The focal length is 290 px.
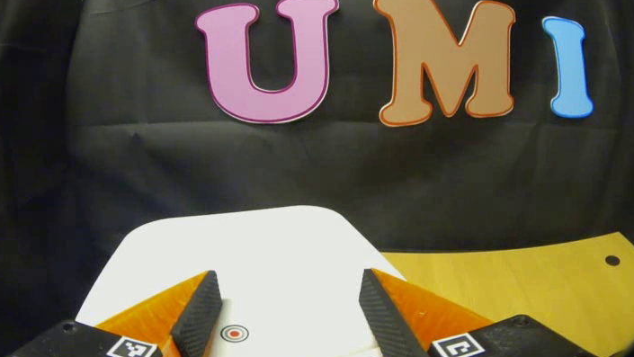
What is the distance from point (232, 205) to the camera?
0.645 metres

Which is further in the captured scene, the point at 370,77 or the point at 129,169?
the point at 129,169

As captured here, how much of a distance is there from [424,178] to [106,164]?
79.5 cm

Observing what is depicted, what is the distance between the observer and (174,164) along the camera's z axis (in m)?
0.613

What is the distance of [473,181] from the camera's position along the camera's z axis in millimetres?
582

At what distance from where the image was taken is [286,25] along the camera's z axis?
490 mm

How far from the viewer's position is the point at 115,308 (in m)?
0.130

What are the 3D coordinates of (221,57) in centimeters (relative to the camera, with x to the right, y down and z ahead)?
(-19.8, -28.8, 52.2)

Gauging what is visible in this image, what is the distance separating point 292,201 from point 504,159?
0.504 metres

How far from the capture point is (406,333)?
9.2 centimetres

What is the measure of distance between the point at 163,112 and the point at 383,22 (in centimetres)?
53.1

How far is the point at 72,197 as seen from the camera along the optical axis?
572 mm

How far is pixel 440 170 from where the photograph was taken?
58.1cm

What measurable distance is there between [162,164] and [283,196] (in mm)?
309

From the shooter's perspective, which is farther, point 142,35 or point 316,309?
point 142,35

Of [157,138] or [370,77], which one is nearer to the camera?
[370,77]

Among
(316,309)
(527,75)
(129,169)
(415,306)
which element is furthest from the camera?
(129,169)

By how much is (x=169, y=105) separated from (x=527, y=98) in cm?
82.0

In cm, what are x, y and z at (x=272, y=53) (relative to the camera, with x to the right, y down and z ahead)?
(-8.7, -28.4, 51.5)

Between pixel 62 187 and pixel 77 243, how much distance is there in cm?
19.1

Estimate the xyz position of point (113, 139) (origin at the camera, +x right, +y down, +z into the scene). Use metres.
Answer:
(-0.521, -0.100, 0.591)

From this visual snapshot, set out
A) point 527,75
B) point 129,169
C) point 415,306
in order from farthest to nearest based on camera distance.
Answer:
point 129,169 → point 527,75 → point 415,306

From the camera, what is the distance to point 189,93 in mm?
555
